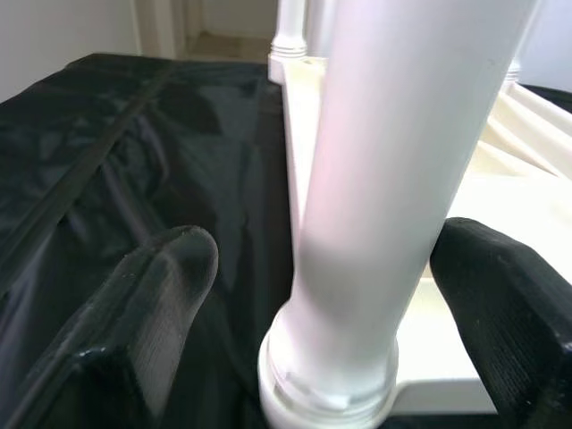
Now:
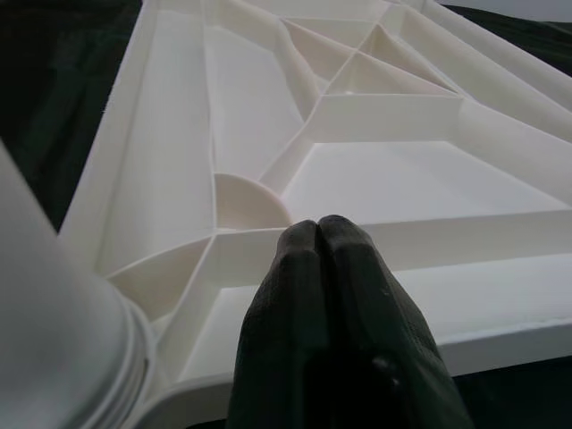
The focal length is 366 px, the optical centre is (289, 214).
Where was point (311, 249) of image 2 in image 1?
on the gripper
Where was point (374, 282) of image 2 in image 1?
on the gripper
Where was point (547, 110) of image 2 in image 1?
out of view
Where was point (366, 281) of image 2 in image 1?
on the gripper
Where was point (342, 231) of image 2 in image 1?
on the gripper
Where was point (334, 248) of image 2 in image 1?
on the gripper
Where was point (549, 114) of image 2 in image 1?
out of view
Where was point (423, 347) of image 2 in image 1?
on the gripper
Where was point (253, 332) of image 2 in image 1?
on the gripper
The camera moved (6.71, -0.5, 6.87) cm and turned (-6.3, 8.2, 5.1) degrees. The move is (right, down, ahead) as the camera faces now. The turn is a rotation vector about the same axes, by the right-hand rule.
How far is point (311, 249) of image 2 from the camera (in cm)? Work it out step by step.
Match in image 1: it moves with the camera, so can't triangulate
Depth ~ 7.6 cm
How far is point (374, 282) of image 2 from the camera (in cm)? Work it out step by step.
Match in image 1: it moves with the camera, so can't triangulate
Depth ~ 6.4 cm
